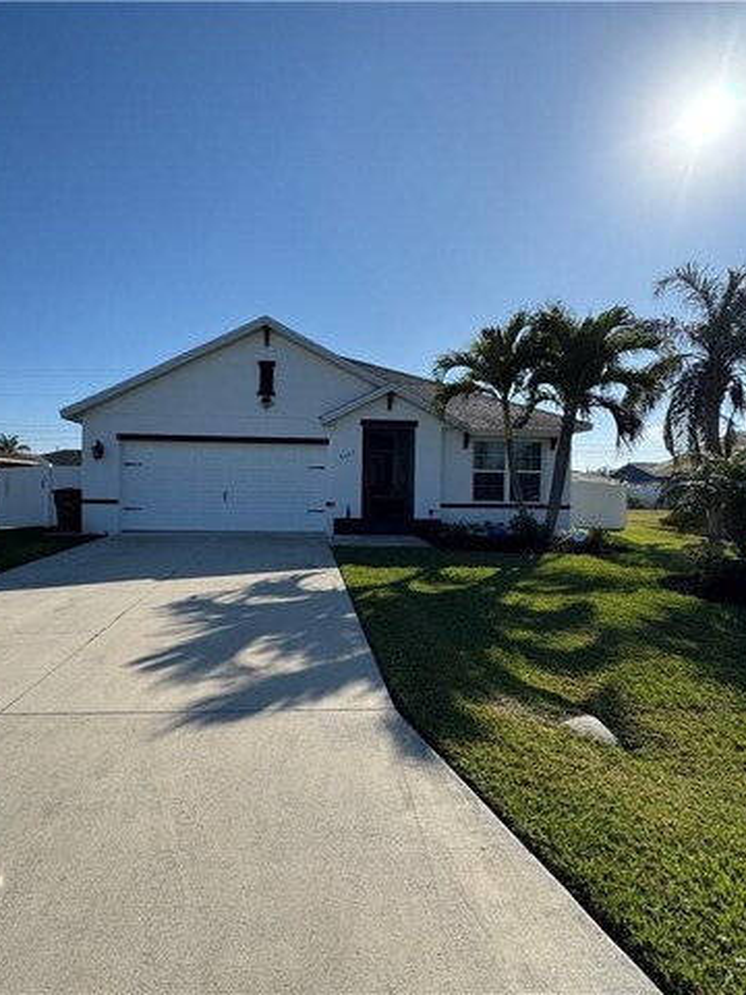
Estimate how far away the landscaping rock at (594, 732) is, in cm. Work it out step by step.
Edges: (562, 721), (619, 742)
True size ≈ 40.8 cm
Apparent size = √((619 − 562)² + (742 − 721)²) = 61 px
Focal length ≈ 610 px
Distance from the camera = focal length × true size ÷ apparent size = 610 × 40.8 ÷ 61 = 408.0 cm
